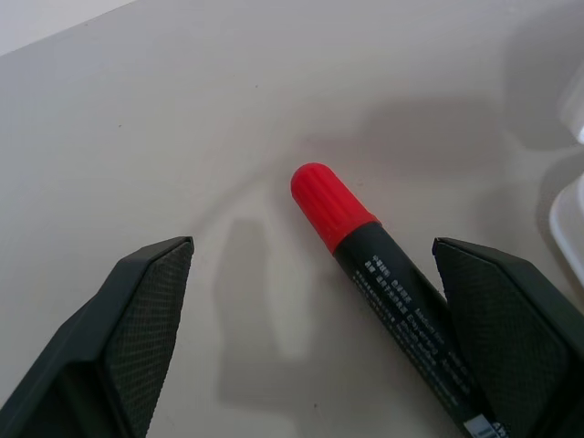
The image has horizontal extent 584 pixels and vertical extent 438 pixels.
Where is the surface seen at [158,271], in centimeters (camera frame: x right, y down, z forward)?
(-2.8, 1.0, 7.5)

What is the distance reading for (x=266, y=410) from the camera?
100 millimetres

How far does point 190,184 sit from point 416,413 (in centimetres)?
11.3

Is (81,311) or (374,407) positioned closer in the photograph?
(81,311)

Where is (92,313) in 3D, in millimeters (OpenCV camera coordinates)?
(-34, 16, 62)

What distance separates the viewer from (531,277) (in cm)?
6.8

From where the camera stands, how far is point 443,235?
0.115m

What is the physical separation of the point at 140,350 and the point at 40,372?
0.016 metres

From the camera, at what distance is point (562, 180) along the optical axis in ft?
0.372

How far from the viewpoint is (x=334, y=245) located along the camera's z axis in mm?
109

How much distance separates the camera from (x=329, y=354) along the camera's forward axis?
0.343 feet

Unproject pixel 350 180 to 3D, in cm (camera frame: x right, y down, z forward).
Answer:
(2.2, -1.6, 13.1)

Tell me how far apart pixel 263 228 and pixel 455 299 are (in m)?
0.069

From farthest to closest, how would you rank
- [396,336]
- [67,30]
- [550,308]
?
[67,30], [396,336], [550,308]

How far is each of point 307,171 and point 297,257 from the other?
3.0cm

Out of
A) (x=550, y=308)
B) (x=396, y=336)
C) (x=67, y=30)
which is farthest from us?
(x=67, y=30)

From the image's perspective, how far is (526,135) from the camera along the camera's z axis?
0.404 ft

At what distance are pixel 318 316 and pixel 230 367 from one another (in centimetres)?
3.1

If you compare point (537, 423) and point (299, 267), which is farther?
point (299, 267)

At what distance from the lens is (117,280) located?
0.068 m

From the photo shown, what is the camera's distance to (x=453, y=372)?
3.45 inches

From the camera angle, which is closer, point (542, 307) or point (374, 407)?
point (542, 307)

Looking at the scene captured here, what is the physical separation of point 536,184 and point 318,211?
0.072 meters
